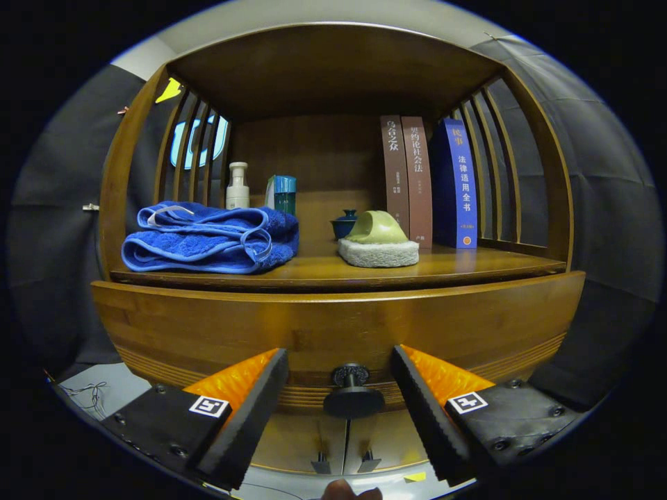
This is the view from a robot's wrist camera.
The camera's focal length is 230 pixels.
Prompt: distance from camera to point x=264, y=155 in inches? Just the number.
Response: 18.8

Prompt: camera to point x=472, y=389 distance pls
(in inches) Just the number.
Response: 2.8

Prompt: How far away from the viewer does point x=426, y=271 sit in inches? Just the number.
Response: 6.8

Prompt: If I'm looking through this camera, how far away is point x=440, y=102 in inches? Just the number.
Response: 14.0

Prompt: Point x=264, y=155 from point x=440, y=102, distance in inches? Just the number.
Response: 16.9

